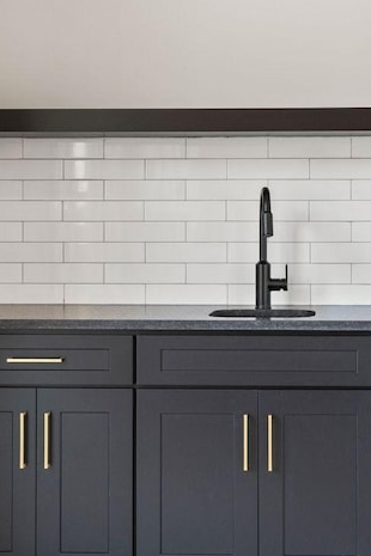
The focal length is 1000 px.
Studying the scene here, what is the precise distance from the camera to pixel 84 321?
3208mm

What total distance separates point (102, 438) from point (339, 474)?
0.75 metres

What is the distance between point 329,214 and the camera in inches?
145

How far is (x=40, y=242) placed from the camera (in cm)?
381

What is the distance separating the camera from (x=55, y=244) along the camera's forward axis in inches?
150

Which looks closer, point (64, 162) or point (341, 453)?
point (341, 453)

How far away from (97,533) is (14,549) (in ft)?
0.88

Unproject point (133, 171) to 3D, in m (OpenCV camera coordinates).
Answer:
(-0.20, -0.40, 3.77)

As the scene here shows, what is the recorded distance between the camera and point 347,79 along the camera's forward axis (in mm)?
3647

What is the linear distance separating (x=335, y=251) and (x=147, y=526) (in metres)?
1.19

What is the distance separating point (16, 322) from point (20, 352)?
0.10 meters

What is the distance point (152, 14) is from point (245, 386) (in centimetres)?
147

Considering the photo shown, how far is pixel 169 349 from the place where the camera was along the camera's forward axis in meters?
3.20

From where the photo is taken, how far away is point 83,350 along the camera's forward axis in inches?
127

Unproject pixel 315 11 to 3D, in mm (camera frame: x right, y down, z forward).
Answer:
(481, -992, 3647)

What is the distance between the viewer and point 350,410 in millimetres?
3143

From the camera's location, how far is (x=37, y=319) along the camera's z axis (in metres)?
3.23

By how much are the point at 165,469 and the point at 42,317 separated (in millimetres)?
621

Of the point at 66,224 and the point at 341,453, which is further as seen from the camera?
the point at 66,224

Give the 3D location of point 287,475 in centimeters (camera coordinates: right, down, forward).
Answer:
(32, 61, 317)
